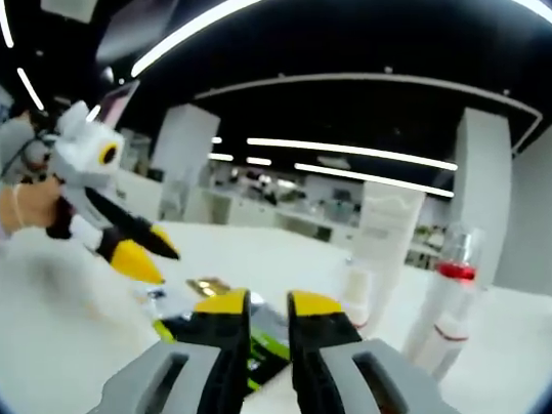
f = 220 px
**Given the spot at (332, 188) and the tube at (388, 228), return the one farther from the camera.
a) the tube at (388, 228) b) the spot at (332, 188)**
b

**Can you tell how far the spot at (225, 231) is from the camera?
a) 732mm b) 358mm**
a

**How far is the spot at (139, 228) from where the picture was taken?
a) 103mm b) 198mm c) 378mm**
b

**So how far away from us is the spot at (279, 301) in this picture?
a) 310mm b) 498mm**
a

**Give the depth of the spot at (361, 173) relative to the camera.
a) 4215mm b) 8074mm**
a

**Camera-to-spot at (274, 9) range?
a) 885mm b) 1634mm c) 3018mm**
b

**How far off is the spot at (258, 382) from whoever took this picture?
a) 134mm b) 189mm**
a

